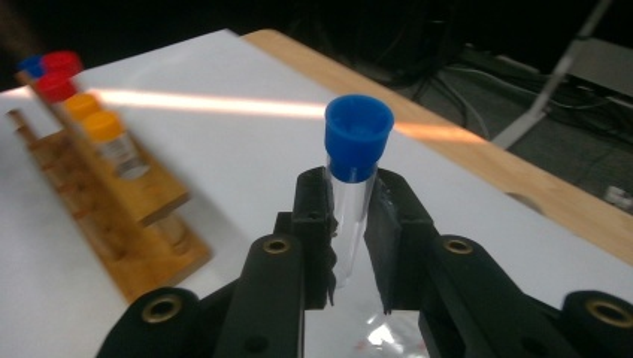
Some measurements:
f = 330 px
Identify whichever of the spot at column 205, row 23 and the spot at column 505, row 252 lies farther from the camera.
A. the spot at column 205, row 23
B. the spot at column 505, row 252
A.

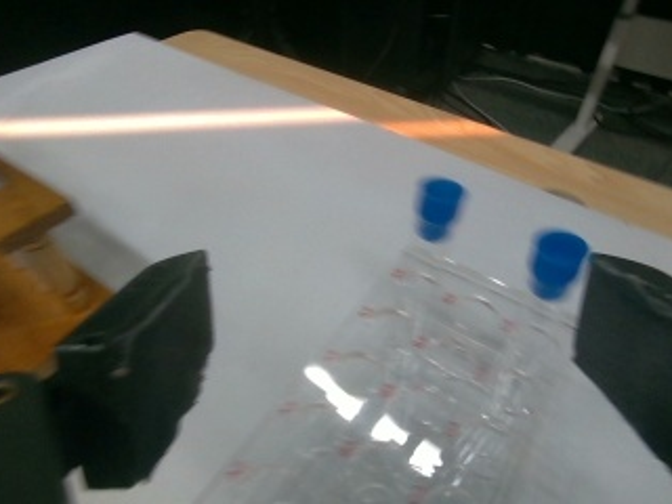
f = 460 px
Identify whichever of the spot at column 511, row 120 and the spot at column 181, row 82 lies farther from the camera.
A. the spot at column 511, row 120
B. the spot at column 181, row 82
A.

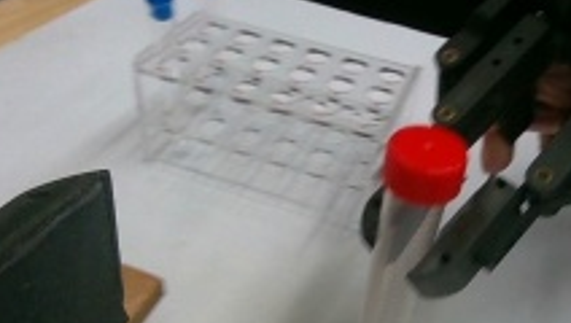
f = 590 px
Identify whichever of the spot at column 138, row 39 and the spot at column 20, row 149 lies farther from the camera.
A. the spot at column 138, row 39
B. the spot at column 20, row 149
A.

